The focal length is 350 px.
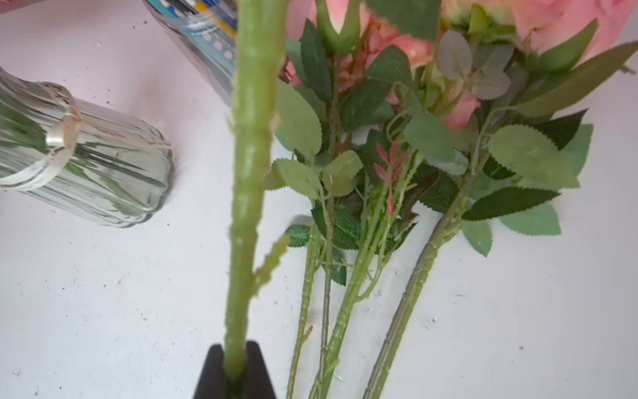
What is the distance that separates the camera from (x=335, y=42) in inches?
10.13

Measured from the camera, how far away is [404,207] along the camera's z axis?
0.268 m

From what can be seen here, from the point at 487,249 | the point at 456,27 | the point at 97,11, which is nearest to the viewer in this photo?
the point at 456,27

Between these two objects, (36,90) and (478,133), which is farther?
(478,133)

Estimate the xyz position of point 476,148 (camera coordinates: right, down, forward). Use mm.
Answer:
(103, -34, 265)

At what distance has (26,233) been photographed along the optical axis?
34.4 cm

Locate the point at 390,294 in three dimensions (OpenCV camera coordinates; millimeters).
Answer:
(53, 70, 308)

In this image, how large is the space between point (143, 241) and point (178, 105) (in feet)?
0.463

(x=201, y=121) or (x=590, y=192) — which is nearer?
(x=590, y=192)

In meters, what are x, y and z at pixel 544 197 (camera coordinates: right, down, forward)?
(0.123, -0.003, 0.231)

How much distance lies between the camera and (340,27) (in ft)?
0.826

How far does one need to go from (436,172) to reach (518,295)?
3.99 inches

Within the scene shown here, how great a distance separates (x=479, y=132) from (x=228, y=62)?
0.187 metres

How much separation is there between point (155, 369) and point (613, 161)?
405 mm

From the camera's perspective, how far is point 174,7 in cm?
18.2

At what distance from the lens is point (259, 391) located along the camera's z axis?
7.7cm

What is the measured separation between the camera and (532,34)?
0.787ft

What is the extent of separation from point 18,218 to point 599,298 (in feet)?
1.801

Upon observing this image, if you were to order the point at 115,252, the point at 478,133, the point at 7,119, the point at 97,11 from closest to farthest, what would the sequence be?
the point at 7,119, the point at 478,133, the point at 115,252, the point at 97,11

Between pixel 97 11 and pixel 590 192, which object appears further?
pixel 97 11

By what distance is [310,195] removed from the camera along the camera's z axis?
27.0cm

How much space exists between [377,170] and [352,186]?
0.098ft

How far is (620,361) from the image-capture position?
0.294 meters
